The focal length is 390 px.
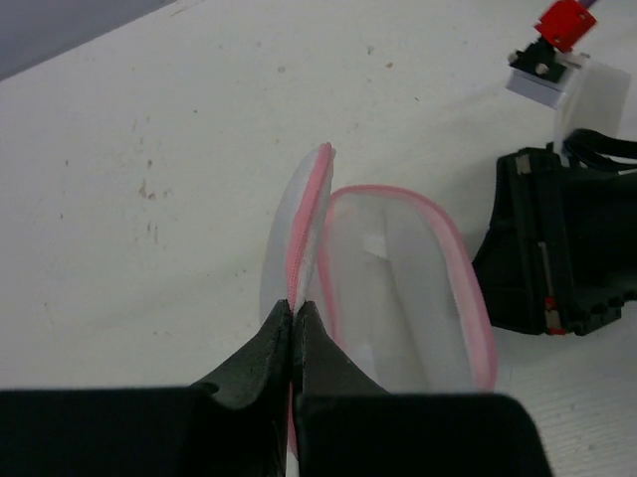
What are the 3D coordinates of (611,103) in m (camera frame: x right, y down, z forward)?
(0.157, -0.076, 0.210)

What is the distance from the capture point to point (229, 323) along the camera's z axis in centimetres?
32.2

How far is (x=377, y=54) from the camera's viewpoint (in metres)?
0.371

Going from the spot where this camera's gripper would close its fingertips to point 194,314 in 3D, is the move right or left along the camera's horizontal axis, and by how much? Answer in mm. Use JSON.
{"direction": "left", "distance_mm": 103}

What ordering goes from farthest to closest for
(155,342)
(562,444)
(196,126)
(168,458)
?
(196,126) > (155,342) > (562,444) > (168,458)

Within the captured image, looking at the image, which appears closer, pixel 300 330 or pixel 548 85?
pixel 300 330

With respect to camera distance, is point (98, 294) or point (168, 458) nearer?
point (168, 458)

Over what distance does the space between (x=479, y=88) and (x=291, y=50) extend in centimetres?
19.0

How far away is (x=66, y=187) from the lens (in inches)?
15.83

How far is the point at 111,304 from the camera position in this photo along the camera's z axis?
0.350 m

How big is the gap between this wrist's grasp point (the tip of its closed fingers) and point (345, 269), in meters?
0.159

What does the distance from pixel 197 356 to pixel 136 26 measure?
0.393 metres

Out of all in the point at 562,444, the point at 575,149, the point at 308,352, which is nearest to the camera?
the point at 308,352

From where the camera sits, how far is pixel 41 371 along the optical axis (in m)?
0.345

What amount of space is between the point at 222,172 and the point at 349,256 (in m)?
0.153

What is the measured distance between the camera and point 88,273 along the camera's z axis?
0.365 m

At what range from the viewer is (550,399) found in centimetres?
26.0

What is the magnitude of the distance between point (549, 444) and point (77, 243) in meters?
0.432

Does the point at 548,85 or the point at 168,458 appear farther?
the point at 548,85

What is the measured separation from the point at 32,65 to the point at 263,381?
595 millimetres

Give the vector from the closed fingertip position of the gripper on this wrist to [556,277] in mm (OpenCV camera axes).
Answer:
(122, -7, 41)

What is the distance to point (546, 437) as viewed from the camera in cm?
25.4

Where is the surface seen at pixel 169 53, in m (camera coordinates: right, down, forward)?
(-0.173, -0.211, 0.429)

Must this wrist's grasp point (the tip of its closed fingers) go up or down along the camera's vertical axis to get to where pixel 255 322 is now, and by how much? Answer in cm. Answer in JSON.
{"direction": "down", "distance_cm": 4.2}

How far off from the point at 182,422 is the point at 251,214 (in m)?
0.323

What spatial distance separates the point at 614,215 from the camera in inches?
6.96

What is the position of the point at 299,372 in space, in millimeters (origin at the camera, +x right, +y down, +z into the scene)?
(-6, 28, 83)
